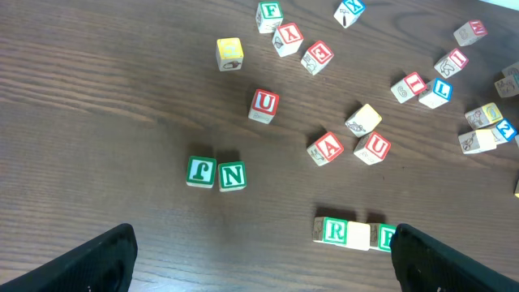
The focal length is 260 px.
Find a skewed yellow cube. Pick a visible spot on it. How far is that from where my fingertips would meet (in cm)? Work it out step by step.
Where the fingertips would meet: at (258, 239), depth ≈ 9.5 cm
Skewed yellow cube: at (229, 51), depth ≈ 34.1 cm
Ahead = object depth − fingertip depth = 34.1 − 9.5 = 24.6 cm
Right of the fingertips ≈ -4.0 cm
Down from the fingertips ≈ -15.7 cm
Straight-line distance = √(ahead² + right² + down²) = √(24.6² + (-4.0)² + (-15.7)²) = 29.5 cm
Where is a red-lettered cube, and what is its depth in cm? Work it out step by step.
Position in the image: (327, 148)
Edges: (313, 159), (337, 140)
Apparent span = √((337 − 313)² + (159 − 140)²) = 31 px
Real span ≈ 4.0 cm
Depth = focal length × real span / apparent span = 260 × 4.0 / 31 = 33.5 cm
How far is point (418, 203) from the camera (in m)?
0.372
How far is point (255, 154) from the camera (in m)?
0.342
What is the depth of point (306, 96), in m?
0.381
